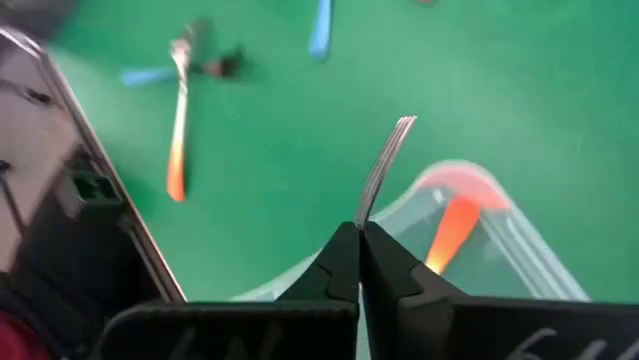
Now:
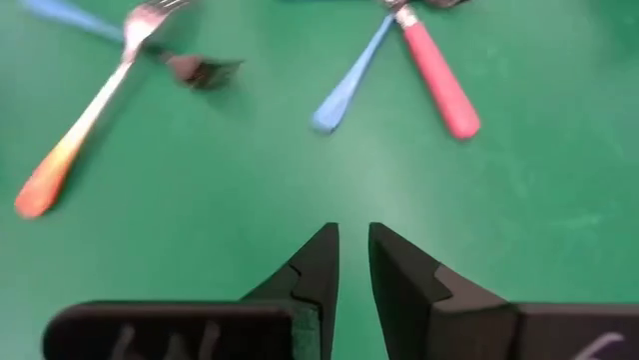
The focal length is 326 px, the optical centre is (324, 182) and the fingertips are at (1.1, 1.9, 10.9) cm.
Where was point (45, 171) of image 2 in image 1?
[173, 169]
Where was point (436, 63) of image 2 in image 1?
out of view
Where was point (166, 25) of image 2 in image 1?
[196, 45]
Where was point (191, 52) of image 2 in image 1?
[215, 54]
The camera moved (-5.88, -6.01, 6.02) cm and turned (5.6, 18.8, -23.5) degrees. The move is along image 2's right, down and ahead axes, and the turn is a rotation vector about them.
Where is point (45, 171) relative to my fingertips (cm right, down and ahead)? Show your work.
Match in image 1: (173, 169)
Lens distortion: small
With the camera's turn undone = (173, 169) rotated by (-5.6, -18.8, 23.5) degrees = (36, 103)
Shift in y = 103 − 171 = -68 px
Pixels from centre = 103 − 182 = -79 px
Depth = (focal length × move down − pixels from centre × move ahead) / shift = (326 × (-6.01) − (-79) × 6.02) / (-68) = (-1959.26 − (-475.58)) / (-68) = -1483.68 / (-68) = 21.8 cm
Right of the camera ≈ -19.0 cm
Down from the camera ≈ -0.8 cm
From the fingertips = (right, down, depth) − fingertips = (-19.0, -0.8, 21.8) − (1.1, 1.9, 10.9) = (-20.1, -2.7, 10.9) cm
Would closing now pinch that exact spot? no
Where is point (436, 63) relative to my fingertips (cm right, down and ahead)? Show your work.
Match in image 1: out of view, so can't triangulate
Estimated depth ≈ 24.1 cm
Right of the camera ≈ 8.4 cm
Down from the camera ≈ -8.9 cm
From the fingertips = (right, down, depth) − fingertips = (8.4, -8.9, 24.1) − (1.1, 1.9, 10.9) = (7.3, -10.8, 13.2) cm
Would closing now pinch that exact spot? no
